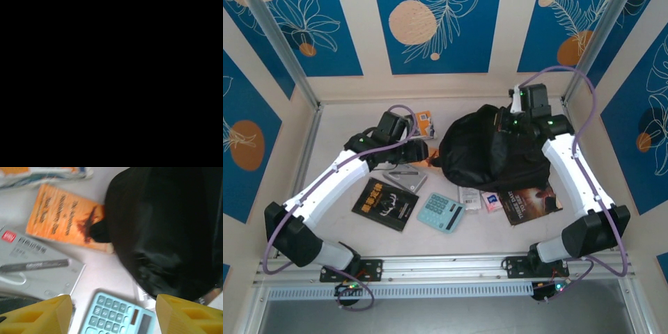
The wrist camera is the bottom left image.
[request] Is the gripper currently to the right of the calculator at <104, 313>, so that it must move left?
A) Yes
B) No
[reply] A
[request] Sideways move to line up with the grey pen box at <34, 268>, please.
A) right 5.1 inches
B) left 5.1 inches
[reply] B
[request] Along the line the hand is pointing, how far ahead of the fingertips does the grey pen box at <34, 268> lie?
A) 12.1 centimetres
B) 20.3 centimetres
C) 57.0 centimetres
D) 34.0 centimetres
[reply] A
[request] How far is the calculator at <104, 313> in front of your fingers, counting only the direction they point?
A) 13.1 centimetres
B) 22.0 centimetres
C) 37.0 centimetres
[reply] A
